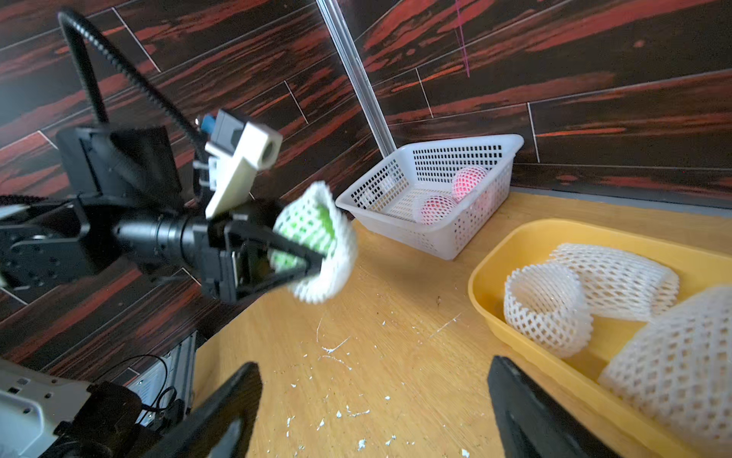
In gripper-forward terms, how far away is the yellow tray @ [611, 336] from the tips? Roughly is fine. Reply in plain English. The forward distance from the fingertips along the tool axis to the yellow tray @ [611, 336] is 125 millimeters.
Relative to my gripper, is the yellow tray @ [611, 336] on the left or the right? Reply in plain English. The side of the gripper that the yellow tray @ [611, 336] is on is the right.
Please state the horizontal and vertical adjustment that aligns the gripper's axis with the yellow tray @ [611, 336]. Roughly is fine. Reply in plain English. To center the yellow tray @ [611, 336] on the tool axis, the gripper moves 243 millimeters to the right and 121 millimeters down.
